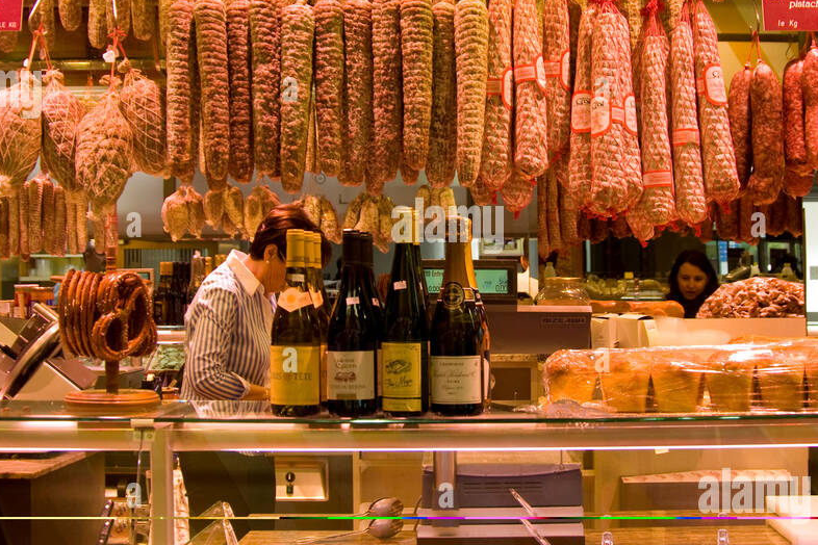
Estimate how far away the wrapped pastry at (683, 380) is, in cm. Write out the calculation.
Opposite edges: (679, 349), (679, 412)
True span ≈ 17.1 cm
Apparent span = 412 - 349 = 63 px
Focal length ≈ 900 px
Distance from the camera = focal length * true span / apparent span = 900 * 17.1 / 63 = 244.3 cm
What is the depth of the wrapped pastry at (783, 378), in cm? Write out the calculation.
Opposite edges: (780, 344), (780, 410)
True span ≈ 17.6 cm
Apparent span = 410 - 344 = 66 px
Distance from the camera = focal length * true span / apparent span = 900 * 17.6 / 66 = 240.0 cm
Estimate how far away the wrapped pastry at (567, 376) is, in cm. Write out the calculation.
Opposite edges: (570, 349), (570, 401)
True span ≈ 14.3 cm
Apparent span = 401 - 349 = 52 px
Distance from the camera = focal length * true span / apparent span = 900 * 14.3 / 52 = 247.5 cm
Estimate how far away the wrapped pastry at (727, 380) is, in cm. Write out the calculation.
Opposite edges: (729, 350), (729, 411)
True span ≈ 16.6 cm
Apparent span = 411 - 350 = 61 px
Distance from the camera = focal length * true span / apparent span = 900 * 16.6 / 61 = 244.9 cm
